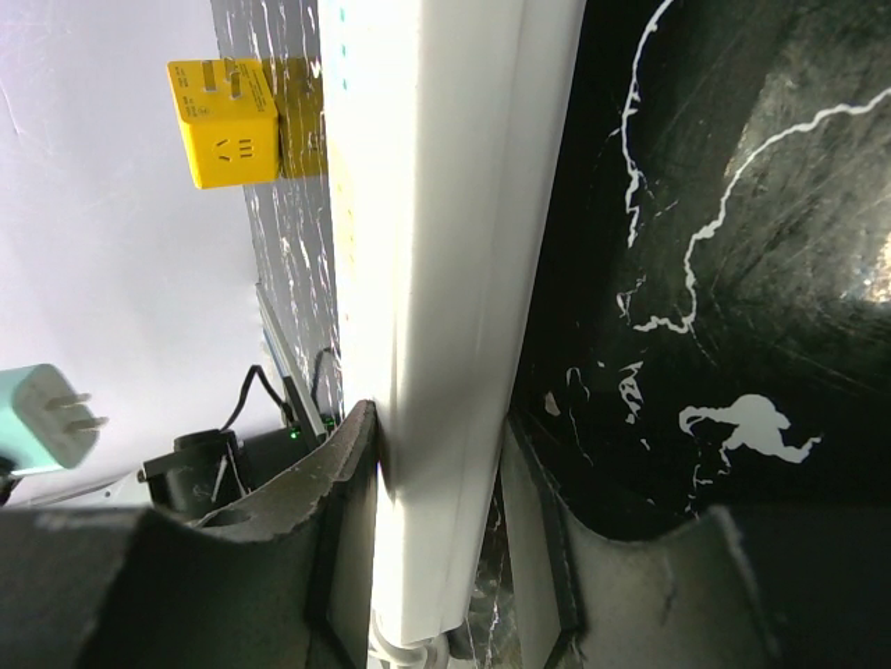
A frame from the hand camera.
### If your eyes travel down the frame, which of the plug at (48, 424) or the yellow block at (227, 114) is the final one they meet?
the plug

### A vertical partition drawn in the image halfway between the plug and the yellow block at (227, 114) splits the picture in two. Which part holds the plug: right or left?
left

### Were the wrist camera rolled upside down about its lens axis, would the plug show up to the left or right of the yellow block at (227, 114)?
right

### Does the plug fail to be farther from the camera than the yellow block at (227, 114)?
yes

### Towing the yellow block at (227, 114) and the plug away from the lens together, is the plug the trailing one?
yes

